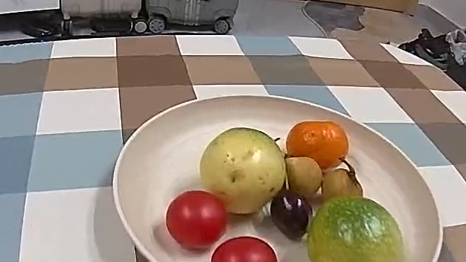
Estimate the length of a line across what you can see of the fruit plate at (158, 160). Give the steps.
Actual size ≈ 19.2 cm
Opposite edges: (113, 179), (441, 244)
Size in the image = √((441 - 113)² + (244 - 179)²) = 334 px
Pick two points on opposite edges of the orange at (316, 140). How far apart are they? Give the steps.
Actual size ≈ 4.1 cm
Opposite edges: (291, 130), (348, 153)
Size in the image = √((348 - 291)² + (153 - 130)²) = 61 px
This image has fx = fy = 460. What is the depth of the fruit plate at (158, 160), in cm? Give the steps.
Depth = focal length · actual size / size in the image = 460 · 19.2 / 334 = 26.4 cm
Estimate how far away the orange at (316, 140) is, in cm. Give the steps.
Depth = focal length · actual size / size in the image = 460 · 4.1 / 61 = 30.9 cm
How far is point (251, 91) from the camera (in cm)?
40.2
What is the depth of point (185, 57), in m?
0.439
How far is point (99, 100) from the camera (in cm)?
35.9
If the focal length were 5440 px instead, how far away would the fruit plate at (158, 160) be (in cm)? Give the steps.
Depth = focal length · actual size / size in the image = 5440 · 19.2 / 334 = 312.7 cm
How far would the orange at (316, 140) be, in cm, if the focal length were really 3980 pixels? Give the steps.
Depth = focal length · actual size / size in the image = 3980 · 4.1 / 61 = 267.5 cm
